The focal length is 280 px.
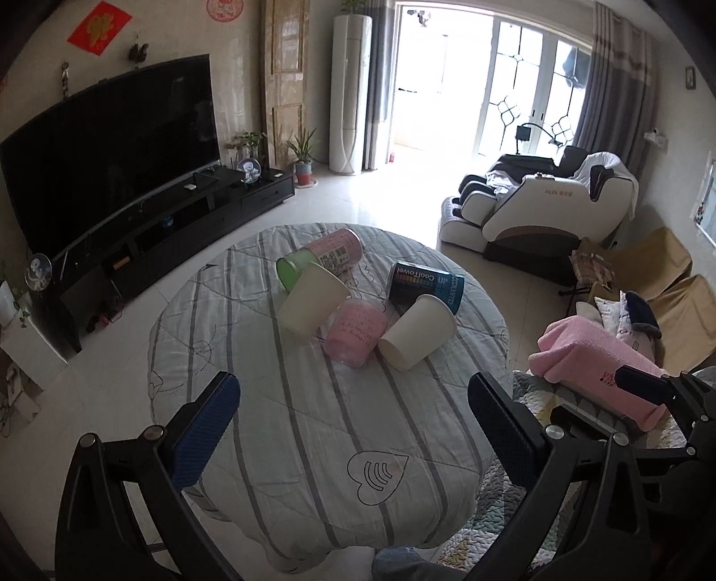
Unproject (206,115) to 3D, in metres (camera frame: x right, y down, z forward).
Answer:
(-0.956, -1.176, 1.338)

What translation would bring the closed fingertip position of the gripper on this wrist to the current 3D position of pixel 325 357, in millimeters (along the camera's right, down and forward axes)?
(-34, 48, 226)

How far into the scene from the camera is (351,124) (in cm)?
231.7

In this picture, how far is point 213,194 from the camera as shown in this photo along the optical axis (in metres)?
1.685

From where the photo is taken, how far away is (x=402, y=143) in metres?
3.396

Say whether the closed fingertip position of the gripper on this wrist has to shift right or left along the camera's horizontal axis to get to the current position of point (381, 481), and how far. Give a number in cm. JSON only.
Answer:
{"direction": "right", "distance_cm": 3.2}

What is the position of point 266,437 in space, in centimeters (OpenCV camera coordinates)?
(-9.6, 16.2, 27.1)

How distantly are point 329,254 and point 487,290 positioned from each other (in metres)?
1.409

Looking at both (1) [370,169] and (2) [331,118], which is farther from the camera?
(1) [370,169]

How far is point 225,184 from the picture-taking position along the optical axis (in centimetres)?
159.3

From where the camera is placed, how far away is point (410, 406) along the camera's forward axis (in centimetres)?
31.1

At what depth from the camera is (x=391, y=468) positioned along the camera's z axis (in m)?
0.254

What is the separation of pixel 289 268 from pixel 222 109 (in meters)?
2.004

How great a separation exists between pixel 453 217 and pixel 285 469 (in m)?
1.836

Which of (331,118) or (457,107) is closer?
(331,118)

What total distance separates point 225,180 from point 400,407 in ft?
6.010

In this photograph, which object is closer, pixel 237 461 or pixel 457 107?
pixel 237 461

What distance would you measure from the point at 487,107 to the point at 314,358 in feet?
9.160

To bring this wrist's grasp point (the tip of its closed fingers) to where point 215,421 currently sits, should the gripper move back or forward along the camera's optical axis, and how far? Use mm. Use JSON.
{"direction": "back", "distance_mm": 46}

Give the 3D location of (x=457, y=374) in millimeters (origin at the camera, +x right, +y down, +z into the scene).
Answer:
(142, 109, 343)

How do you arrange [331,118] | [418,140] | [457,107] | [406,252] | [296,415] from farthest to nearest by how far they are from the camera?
[418,140]
[457,107]
[331,118]
[406,252]
[296,415]

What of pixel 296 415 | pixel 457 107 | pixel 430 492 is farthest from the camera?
pixel 457 107

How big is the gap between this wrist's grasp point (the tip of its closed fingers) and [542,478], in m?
0.099

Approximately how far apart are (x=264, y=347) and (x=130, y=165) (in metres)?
1.636

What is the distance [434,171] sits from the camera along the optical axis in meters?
2.932

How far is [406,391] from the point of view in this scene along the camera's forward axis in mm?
324

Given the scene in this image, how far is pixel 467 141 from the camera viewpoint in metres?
2.851
